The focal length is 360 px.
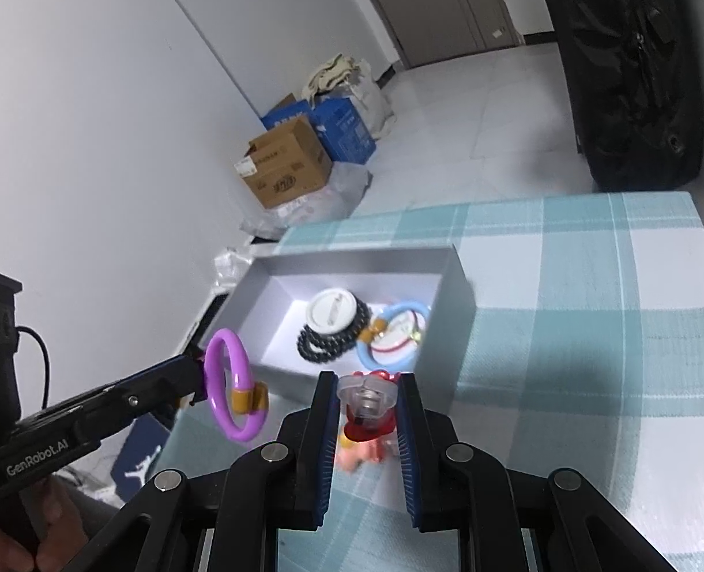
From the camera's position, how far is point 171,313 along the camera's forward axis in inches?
40.89

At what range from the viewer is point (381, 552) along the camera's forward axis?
0.516 ft

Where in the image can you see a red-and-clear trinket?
[367, 407]

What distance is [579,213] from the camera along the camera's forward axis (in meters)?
0.242

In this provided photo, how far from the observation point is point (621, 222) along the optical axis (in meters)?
0.213

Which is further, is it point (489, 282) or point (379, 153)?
point (379, 153)

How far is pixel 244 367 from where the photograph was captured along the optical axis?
0.454 ft

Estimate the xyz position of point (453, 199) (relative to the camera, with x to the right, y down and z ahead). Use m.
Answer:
(0.304, -0.262, 1.019)

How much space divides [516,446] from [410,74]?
2.473m

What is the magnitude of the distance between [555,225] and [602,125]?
21.4 centimetres

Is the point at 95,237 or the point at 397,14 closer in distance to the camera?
the point at 95,237

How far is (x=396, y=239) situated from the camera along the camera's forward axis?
0.332 m

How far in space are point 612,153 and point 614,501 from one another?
0.395 metres

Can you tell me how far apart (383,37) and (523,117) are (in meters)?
1.464

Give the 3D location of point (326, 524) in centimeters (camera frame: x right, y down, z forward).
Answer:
(-1.8, 14.6, 18.3)

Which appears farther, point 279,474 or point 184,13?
point 184,13

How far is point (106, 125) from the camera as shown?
79.9 centimetres

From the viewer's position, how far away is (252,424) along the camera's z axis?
147 millimetres
